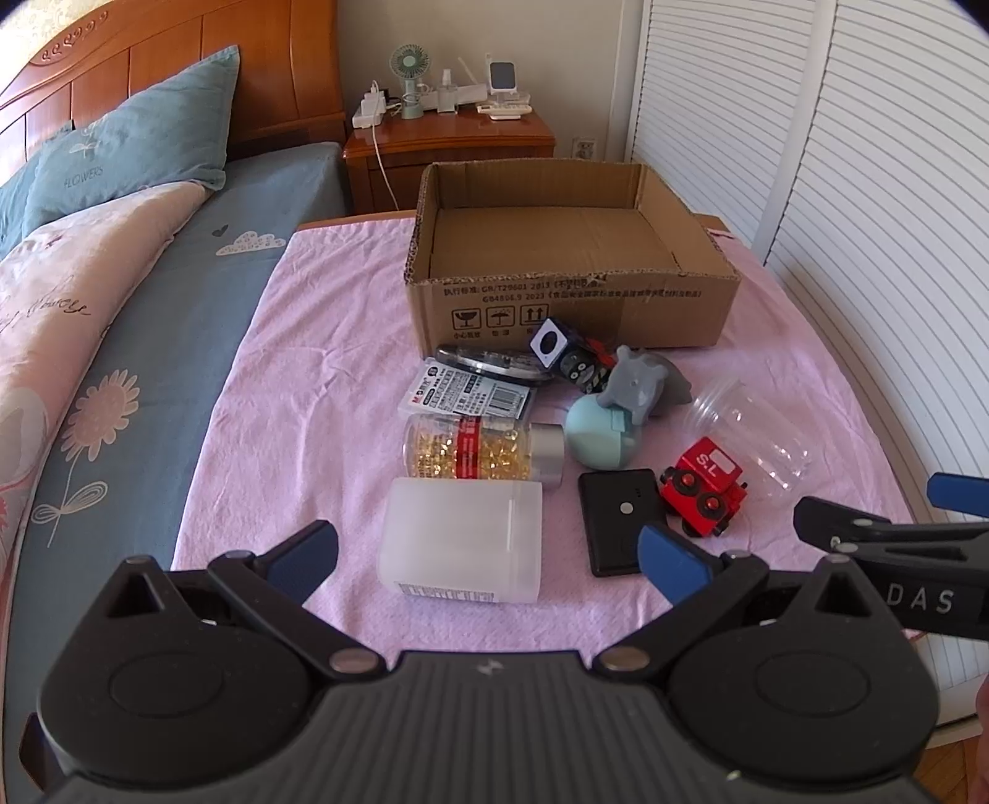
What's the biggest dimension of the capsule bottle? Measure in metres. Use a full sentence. Along its longest axis, the capsule bottle measures 0.090 m.
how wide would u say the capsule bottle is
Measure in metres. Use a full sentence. A gripper closing on the capsule bottle needs an opening of about 0.036 m.
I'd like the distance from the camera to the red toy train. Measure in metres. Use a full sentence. The depth at the red toy train is 0.255 m.
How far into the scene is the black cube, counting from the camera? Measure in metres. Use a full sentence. The camera sees the black cube at a depth of 0.324 m.
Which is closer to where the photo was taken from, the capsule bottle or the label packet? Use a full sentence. Weighing the capsule bottle against the label packet for camera distance, the nearer is the capsule bottle.
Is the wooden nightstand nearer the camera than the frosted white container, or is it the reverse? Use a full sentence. The wooden nightstand and the frosted white container differ in depth, and the closer of them is the frosted white container.
